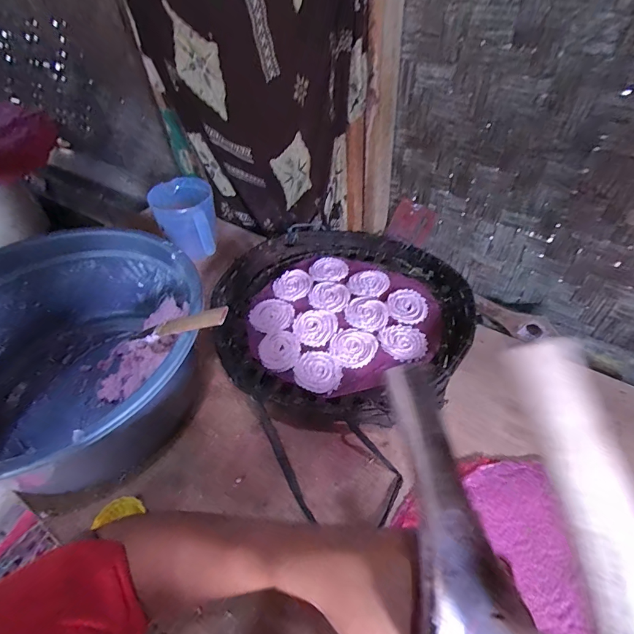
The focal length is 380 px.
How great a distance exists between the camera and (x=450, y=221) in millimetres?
793

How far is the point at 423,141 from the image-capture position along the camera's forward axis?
2.363ft

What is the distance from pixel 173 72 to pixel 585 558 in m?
0.95

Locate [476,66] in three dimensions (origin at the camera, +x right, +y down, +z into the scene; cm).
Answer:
(25.0, -39.4, 59.2)

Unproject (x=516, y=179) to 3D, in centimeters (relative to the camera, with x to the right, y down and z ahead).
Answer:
(35.4, -24.4, 66.8)

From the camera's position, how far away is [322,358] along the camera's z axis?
59.6 centimetres

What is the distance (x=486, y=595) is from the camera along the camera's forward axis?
19.8 cm

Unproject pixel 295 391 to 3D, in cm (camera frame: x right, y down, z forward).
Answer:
(-3.3, 11.4, 57.7)

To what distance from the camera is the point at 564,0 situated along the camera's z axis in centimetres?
48.5

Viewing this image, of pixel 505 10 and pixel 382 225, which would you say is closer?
pixel 505 10

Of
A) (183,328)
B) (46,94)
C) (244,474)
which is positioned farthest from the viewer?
(46,94)

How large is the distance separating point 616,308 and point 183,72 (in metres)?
0.94

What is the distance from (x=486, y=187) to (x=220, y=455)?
0.66 m

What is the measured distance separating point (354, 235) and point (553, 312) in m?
0.44

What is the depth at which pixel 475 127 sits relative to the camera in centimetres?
65.3

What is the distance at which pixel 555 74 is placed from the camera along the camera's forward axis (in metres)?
0.54

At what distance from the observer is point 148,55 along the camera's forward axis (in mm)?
815

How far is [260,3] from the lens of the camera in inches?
22.90

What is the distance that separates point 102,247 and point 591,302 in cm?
90.2

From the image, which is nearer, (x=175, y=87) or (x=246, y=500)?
(x=246, y=500)

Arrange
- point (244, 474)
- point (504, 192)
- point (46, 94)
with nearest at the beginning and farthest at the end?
point (244, 474), point (504, 192), point (46, 94)

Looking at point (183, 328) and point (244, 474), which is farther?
point (244, 474)

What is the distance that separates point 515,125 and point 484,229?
0.20 m
